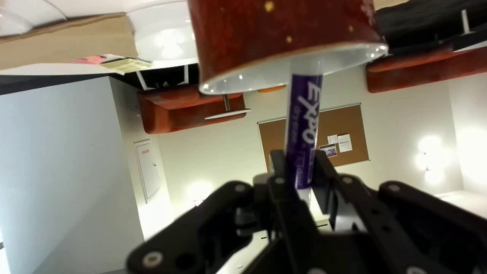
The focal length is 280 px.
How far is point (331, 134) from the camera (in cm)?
477.9
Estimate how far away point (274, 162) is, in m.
0.151
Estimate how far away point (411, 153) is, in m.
4.847
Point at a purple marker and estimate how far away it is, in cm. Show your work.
Pixel: (305, 92)
Endpoints: (285, 136), (316, 139)
Size in pixels = √((316 - 285)² + (139 - 136)²) = 31 px
Real size ≈ 1.6 cm
Distance from the camera = focal length · real size / size in pixels = 280 · 1.6 / 31 = 14.5 cm
